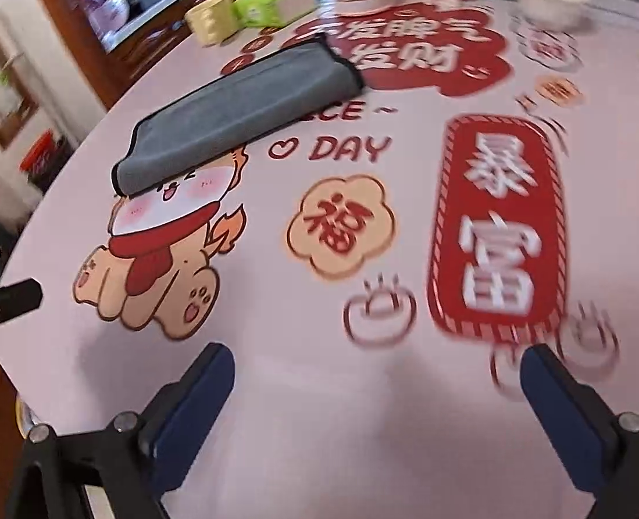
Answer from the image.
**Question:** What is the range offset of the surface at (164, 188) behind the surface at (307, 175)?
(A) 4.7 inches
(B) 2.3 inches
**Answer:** (B) 2.3 inches

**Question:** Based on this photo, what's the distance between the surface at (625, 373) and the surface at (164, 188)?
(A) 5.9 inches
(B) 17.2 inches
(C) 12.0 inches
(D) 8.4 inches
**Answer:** (B) 17.2 inches

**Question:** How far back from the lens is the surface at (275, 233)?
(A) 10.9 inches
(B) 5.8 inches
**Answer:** (A) 10.9 inches

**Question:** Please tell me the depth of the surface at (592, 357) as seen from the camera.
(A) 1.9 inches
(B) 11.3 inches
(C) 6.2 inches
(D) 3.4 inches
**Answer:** (C) 6.2 inches

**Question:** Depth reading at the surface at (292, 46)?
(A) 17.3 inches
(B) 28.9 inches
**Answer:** (A) 17.3 inches

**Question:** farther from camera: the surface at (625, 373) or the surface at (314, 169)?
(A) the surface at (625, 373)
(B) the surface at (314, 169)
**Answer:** (B) the surface at (314, 169)

